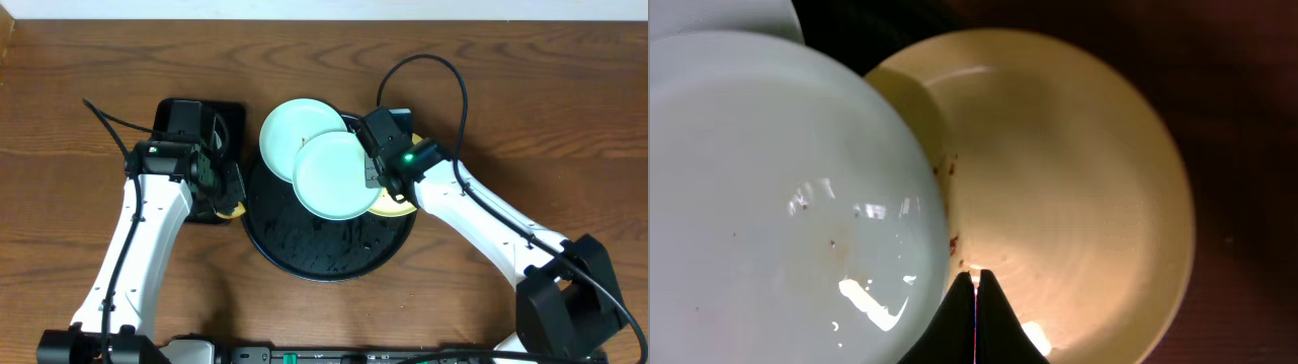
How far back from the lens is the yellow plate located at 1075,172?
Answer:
168 mm
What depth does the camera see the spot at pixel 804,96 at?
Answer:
162 mm
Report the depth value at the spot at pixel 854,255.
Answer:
168 mm
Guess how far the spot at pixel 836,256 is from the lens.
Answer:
169 mm
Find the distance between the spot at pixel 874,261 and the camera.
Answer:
167 mm
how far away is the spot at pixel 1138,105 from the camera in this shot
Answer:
160 mm
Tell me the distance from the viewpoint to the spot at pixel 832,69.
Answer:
157 mm
